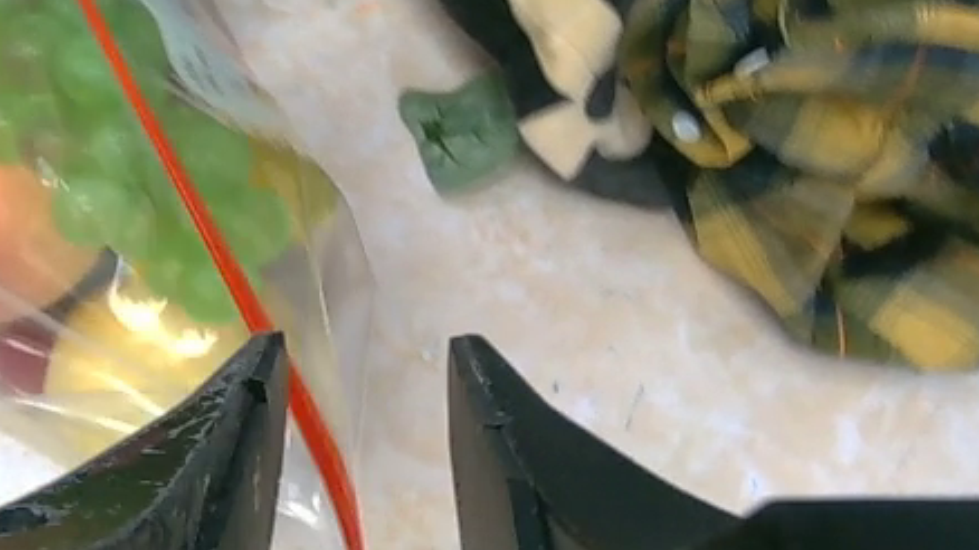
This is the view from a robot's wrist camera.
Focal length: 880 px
1. The gripper tips — how far from the leaf at (468, 137)?
30.0 cm
2. What is the forward (approach-axis) distance from the jaw tips to the plaid cloth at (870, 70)?
16.1 cm
3. lateral delta fingertips to the plaid cloth
17.6 cm to the right
